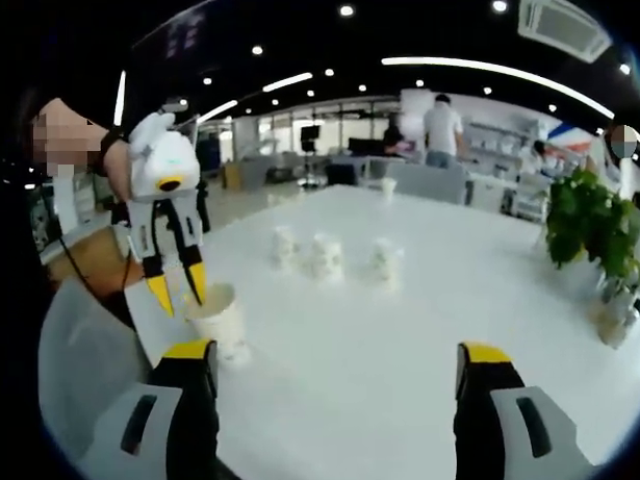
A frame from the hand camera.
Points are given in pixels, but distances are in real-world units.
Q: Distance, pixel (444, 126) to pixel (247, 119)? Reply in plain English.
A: Taking depth into account, pixel (444, 126) and pixel (247, 119) are 16.4 ft apart.
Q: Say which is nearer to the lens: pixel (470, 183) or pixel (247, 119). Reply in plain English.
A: Of pixel (470, 183) and pixel (247, 119), the camera is closer to pixel (470, 183).
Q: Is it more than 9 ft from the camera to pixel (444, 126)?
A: No.
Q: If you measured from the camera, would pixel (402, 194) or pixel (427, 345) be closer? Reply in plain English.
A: Measured from the camera, the closer of pixel (402, 194) and pixel (427, 345) is pixel (427, 345).
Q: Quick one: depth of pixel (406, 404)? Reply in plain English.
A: Pixel (406, 404) sits 0.6 ft from the camera.
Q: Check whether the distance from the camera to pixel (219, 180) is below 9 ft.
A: No.
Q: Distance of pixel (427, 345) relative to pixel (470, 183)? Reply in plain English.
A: The 3D distance between pixel (470, 183) and pixel (427, 345) comes to 8.7 ft.
